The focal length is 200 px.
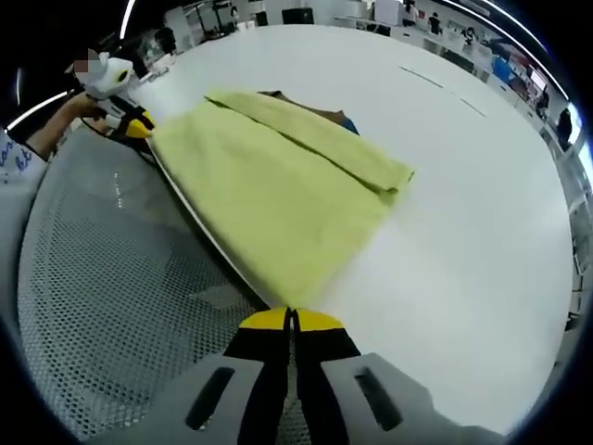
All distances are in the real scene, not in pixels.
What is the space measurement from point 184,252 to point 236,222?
7.3 centimetres

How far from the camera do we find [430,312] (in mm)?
118

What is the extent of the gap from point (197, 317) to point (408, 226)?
0.20m

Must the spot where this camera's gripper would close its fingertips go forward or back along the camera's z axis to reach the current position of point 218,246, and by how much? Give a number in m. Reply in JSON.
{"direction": "forward", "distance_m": 0.030}

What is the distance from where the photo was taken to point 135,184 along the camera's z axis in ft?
0.76

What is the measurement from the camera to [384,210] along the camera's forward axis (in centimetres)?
16.0

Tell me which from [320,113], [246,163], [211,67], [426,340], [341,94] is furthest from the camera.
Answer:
[211,67]

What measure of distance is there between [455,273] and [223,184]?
0.763ft

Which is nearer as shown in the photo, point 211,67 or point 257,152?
point 257,152

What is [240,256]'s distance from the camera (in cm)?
14.3

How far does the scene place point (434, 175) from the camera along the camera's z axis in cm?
17.4

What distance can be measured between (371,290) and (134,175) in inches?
14.42

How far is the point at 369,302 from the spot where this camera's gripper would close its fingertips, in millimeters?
47

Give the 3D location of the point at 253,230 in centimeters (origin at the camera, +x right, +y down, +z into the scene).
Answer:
(-3.1, 0.5, 15.1)

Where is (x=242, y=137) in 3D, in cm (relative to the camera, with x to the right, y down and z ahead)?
(-5.9, -10.1, 21.0)

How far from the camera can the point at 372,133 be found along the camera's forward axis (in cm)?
20.9

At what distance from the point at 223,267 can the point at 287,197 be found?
85 mm

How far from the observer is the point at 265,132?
0.707 feet

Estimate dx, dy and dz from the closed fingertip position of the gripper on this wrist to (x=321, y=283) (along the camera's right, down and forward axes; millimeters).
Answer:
(9, -14, 3)

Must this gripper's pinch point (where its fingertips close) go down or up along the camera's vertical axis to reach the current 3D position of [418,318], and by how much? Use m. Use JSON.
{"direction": "down", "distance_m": 0.020}

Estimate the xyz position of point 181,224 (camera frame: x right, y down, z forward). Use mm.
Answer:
(-123, 1, 191)

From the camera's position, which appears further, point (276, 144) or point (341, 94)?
point (341, 94)

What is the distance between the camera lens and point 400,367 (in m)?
0.10

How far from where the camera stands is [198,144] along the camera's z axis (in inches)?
8.35

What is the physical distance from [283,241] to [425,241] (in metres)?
0.12

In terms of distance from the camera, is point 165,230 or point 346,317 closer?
point 346,317

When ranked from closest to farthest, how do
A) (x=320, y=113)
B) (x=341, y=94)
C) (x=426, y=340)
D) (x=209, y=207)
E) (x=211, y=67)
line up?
(x=426, y=340) < (x=209, y=207) < (x=320, y=113) < (x=341, y=94) < (x=211, y=67)
